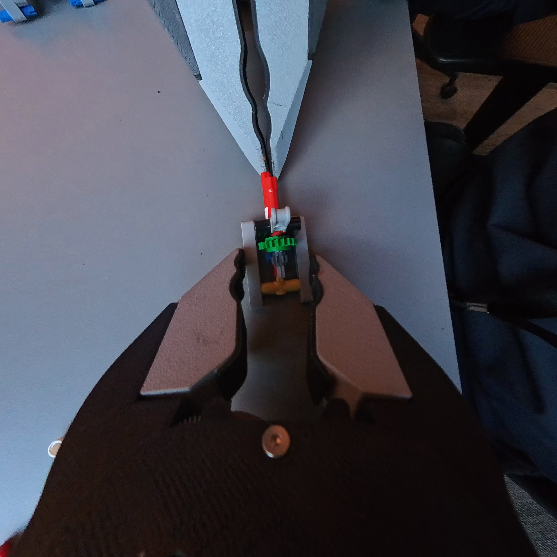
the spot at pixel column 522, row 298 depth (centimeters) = 15
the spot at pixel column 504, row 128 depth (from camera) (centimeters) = 108
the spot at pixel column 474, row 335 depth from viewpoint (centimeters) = 19
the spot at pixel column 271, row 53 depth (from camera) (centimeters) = 11
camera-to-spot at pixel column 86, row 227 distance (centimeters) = 15
